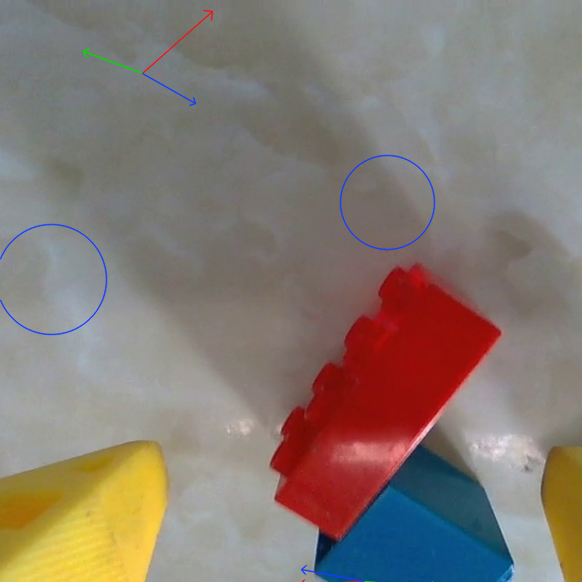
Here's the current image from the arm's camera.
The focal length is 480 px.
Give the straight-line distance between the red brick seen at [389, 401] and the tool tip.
18 mm
